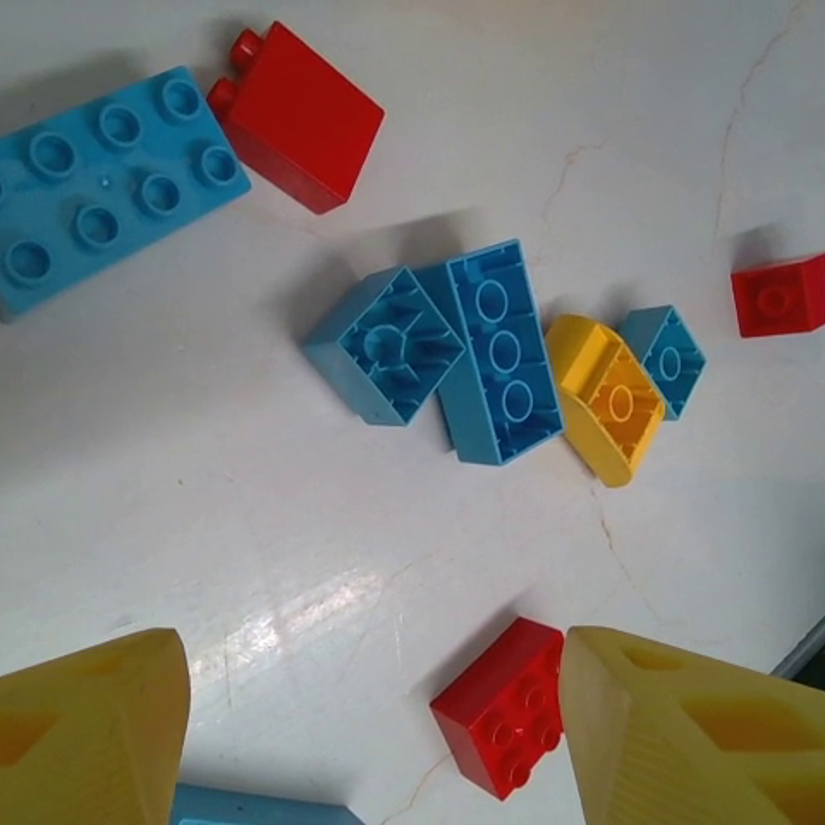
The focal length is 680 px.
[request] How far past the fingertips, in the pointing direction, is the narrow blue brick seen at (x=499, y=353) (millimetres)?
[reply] 131 millimetres.
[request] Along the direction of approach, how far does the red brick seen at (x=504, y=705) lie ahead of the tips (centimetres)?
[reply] 8.2 centimetres.
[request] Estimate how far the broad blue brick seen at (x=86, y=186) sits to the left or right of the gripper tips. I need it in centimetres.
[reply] Left: 6.1 centimetres.
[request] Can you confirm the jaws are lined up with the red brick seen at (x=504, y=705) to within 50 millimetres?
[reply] No.
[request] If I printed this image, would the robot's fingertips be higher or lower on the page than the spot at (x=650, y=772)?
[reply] Higher.
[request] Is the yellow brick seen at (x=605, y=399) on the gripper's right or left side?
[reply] Right.
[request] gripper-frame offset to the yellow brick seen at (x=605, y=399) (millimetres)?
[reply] Right: 83 millimetres, down: 27 millimetres and forward: 146 millimetres.
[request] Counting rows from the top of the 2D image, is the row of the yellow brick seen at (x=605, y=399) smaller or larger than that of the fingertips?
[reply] Smaller.
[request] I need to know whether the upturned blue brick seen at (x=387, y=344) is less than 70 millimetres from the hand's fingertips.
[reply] No.
